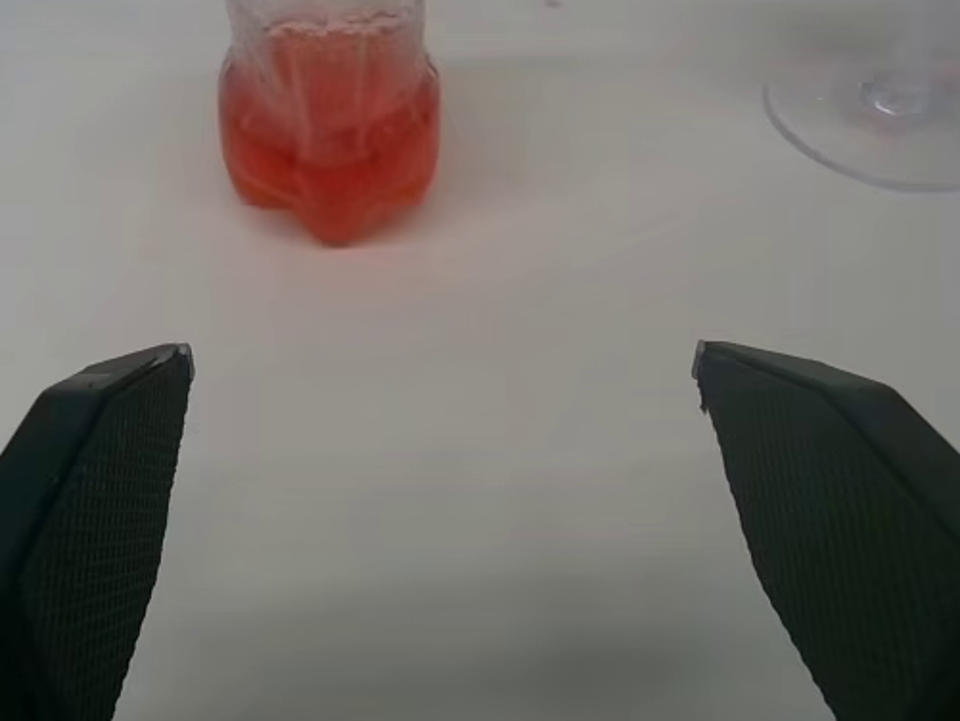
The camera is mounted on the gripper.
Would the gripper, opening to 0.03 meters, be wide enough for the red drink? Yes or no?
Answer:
No
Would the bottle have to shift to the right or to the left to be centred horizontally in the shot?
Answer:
Right
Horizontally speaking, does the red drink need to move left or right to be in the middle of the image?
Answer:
Right
